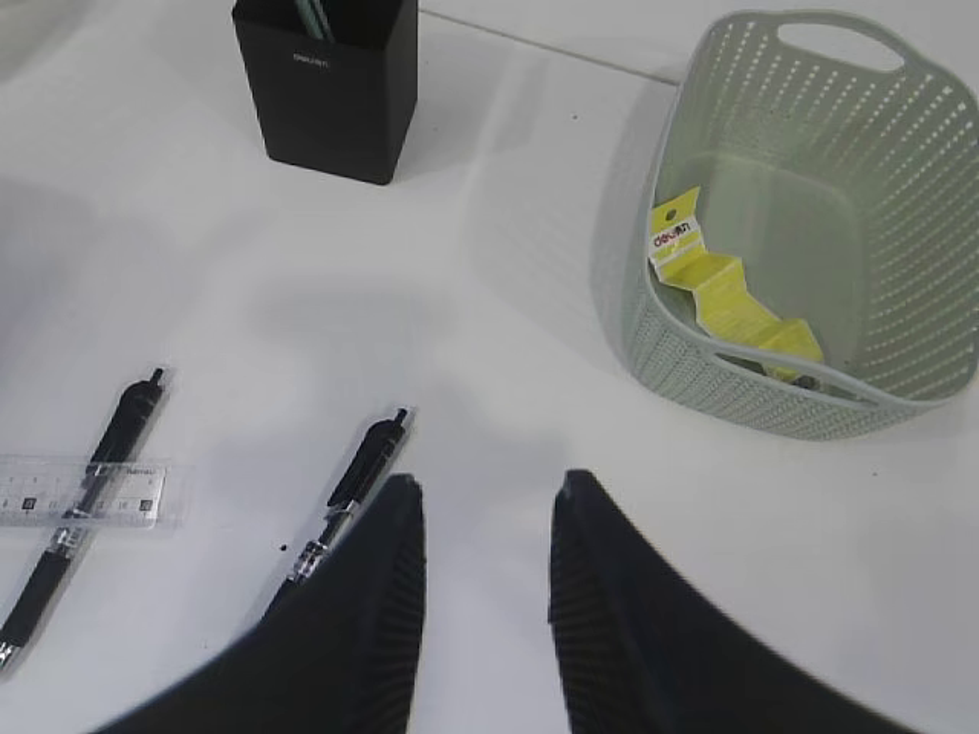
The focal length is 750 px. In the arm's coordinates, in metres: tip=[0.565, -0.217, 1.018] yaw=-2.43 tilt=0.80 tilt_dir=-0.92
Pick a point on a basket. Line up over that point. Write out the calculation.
Basket: pixel (834, 168)
Spot straight below the gripper: (440, 582)
Error right in the picture ≈ 0.233 m
Error up in the picture ≈ 0.237 m
Picture right, in the arm's axes = (cos(yaw), sin(yaw)) = (cos(-2.43), sin(-2.43)) = (-0.757, -0.653)
Picture up, in the arm's axes = (-sin(yaw), cos(yaw)) = (0.653, -0.757)
Move = error right * picture right + error up * picture up = 0.233 * (-0.757, -0.653) + 0.237 * (0.653, -0.757) = (-0.022, -0.332) m
New position = tip + move = (0.565, -0.217) + (-0.022, -0.332) = (0.543, -0.549) m
Length of the move = sqrt((-0.022)^2 + (-0.332)^2) = 0.333 m
Lined up to begin with (within 0.02 m)? 0.333 >= 0.02, so no
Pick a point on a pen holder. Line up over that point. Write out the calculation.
Pen holder: pixel (334, 103)
Spot straight below the gripper: (440, 582)
Error right in the picture ≈ -0.059 m
Error up in the picture ≈ 0.232 m
Picture right, in the arm's axes = (cos(yaw), sin(yaw)) = (cos(-2.43), sin(-2.43)) = (-0.757, -0.653)
Picture up, in the arm's axes = (-sin(yaw), cos(yaw)) = (0.653, -0.757)
Move = error right * picture right + error up * picture up = -0.059 * (-0.757, -0.653) + 0.232 * (0.653, -0.757) = (0.196, -0.137) m
New position = tip + move = (0.565, -0.217) + (0.196, -0.137) = (0.761, -0.354) m
Length of the move = sqrt(0.196^2 + (-0.137)^2) = 0.239 m
Lined up to begin with (within 0.02 m)? 0.239 >= 0.02, so no
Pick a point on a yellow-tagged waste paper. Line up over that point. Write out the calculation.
Yellow-tagged waste paper: pixel (731, 317)
Spot straight below the gripper: (440, 582)
Error right in the picture ≈ 0.157 m
Error up in the picture ≈ 0.138 m
Picture right, in the arm's axes = (cos(yaw), sin(yaw)) = (cos(-2.43), sin(-2.43)) = (-0.757, -0.653)
Picture up, in the arm's axes = (-sin(yaw), cos(yaw)) = (0.653, -0.757)
Move = error right * picture right + error up * picture up = 0.157 * (-0.757, -0.653) + 0.138 * (0.653, -0.757) = (-0.029, -0.207) m
New position = tip + move = (0.565, -0.217) + (-0.029, -0.207) = (0.536, -0.424) m
Length of the move = sqrt((-0.029)^2 + (-0.207)^2) = 0.209 m
Lined up to begin with (within 0.02 m)? 0.209 >= 0.02, so no
